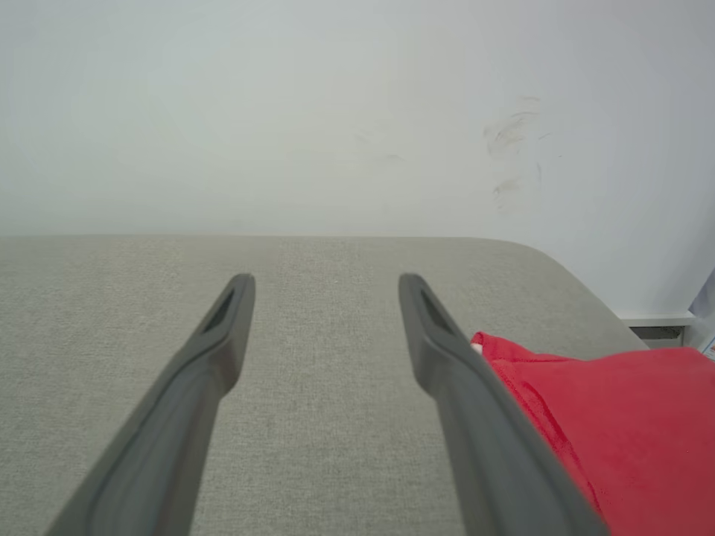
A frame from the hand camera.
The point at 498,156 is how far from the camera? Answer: 62.9 centimetres.
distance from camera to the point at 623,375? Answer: 27.2 centimetres.
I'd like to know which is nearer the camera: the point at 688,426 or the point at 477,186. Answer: The point at 688,426.
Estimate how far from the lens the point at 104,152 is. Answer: 55.7 centimetres.
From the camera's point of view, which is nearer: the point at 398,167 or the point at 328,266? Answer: The point at 328,266.
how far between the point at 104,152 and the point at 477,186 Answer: 63.3 centimetres.
